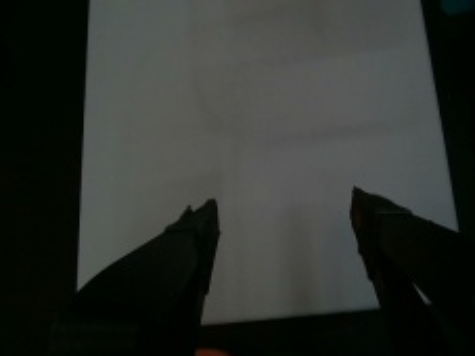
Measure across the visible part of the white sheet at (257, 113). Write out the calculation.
Actual span ≈ 26.6 cm
Edges: (84, 113), (438, 113)
Span in the image = 438 − 84 = 354 px
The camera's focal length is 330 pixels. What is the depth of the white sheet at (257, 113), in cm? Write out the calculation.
Depth = focal length × actual span ÷ span in the image = 330 × 26.6 ÷ 354 = 24.8 cm
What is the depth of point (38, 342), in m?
0.236
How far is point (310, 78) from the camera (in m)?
0.239
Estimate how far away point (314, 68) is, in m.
0.240
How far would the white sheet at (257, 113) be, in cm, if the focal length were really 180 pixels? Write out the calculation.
Depth = focal length × actual span ÷ span in the image = 180 × 26.6 ÷ 354 = 13.5 cm
